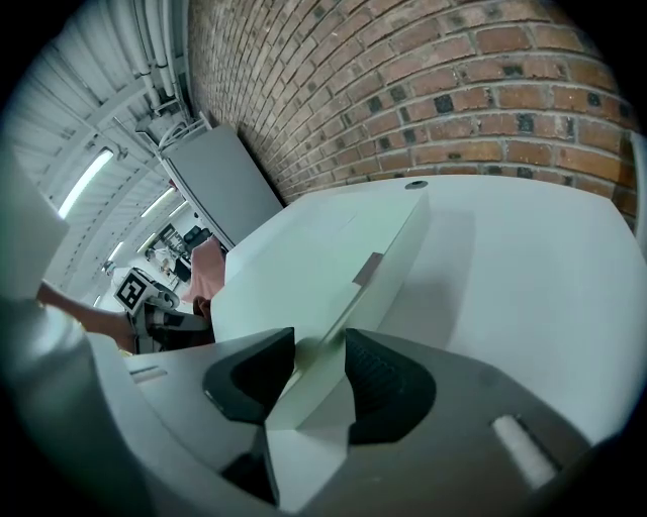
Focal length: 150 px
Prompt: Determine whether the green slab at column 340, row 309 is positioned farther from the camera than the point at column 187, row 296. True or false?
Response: false

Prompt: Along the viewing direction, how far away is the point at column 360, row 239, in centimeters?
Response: 15.0 centimeters

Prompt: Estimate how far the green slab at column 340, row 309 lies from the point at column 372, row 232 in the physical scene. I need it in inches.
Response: 3.3 inches

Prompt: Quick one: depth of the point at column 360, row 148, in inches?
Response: 18.0 inches

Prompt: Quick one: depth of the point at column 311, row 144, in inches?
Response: 23.3 inches

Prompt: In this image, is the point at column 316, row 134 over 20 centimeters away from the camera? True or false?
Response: true

